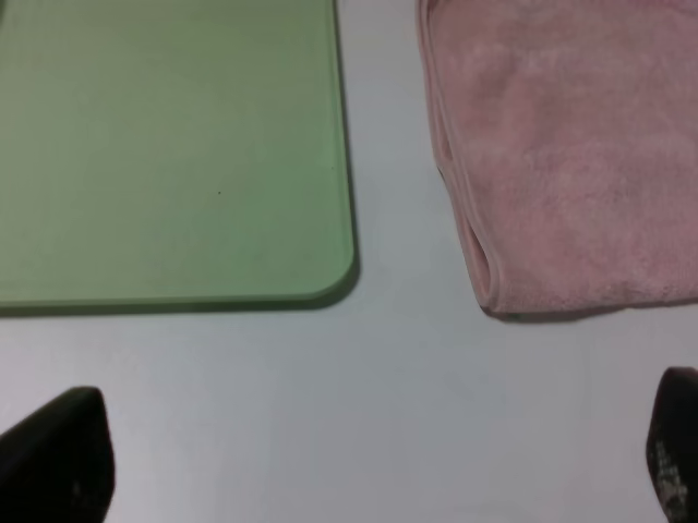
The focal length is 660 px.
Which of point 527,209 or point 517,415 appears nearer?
point 517,415

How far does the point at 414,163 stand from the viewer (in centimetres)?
46.1

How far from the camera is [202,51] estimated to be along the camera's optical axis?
49.9 cm

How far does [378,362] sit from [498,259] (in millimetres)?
94

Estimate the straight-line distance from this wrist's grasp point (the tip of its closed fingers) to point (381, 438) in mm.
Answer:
241

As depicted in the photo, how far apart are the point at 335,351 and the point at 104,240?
15.8 centimetres

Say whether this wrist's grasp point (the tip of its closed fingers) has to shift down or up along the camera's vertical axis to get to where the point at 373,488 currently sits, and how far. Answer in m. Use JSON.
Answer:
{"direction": "down", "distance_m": 0.085}

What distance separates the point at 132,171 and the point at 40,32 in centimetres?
15.7

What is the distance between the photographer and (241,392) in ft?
1.195

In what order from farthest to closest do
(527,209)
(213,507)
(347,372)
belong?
(527,209) > (347,372) > (213,507)

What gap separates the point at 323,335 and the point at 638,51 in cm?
35.3

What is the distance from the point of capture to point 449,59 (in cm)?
51.4

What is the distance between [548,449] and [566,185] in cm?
18.0

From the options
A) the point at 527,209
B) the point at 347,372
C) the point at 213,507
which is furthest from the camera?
the point at 527,209

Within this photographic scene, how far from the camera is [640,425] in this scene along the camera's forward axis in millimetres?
373

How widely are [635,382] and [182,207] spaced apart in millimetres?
294

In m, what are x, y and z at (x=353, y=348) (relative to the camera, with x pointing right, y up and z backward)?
(0.000, -0.048, -0.383)

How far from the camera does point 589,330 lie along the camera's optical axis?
1.317ft

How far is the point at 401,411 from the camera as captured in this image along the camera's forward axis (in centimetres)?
36.5

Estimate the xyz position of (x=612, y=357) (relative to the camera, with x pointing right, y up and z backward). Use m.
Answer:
(0.152, -0.054, -0.393)

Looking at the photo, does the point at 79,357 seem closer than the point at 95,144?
Yes

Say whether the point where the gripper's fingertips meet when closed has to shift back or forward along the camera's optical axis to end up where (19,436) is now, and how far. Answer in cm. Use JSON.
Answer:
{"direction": "back", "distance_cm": 2.2}

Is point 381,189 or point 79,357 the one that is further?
point 381,189

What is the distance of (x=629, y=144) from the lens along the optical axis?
0.474 m

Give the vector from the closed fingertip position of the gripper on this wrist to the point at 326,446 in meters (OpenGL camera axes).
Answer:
(-0.018, -0.066, -0.228)

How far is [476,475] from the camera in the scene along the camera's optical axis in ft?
1.148

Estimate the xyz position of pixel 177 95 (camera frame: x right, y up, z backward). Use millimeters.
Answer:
(-126, 122, -474)
